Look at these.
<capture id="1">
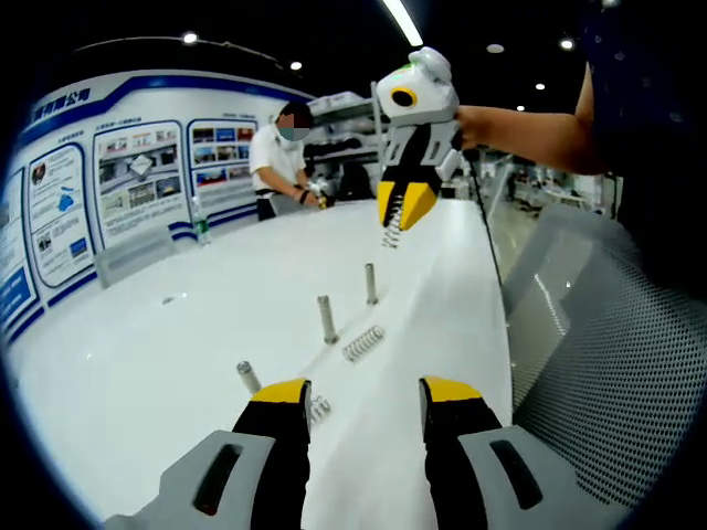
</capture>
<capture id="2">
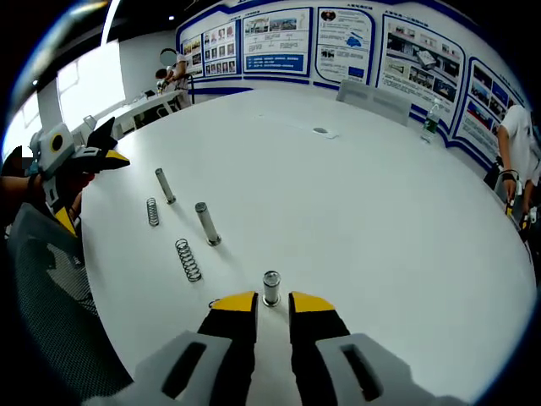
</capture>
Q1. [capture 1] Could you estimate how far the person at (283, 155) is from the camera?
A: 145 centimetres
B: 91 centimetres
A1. A: 145 centimetres

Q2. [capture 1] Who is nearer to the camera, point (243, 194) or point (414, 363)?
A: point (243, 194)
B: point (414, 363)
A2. B: point (414, 363)

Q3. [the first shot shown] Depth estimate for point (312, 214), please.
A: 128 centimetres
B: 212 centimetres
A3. A: 128 centimetres

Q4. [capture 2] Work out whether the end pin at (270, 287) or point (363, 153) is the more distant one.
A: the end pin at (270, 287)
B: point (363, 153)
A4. B: point (363, 153)

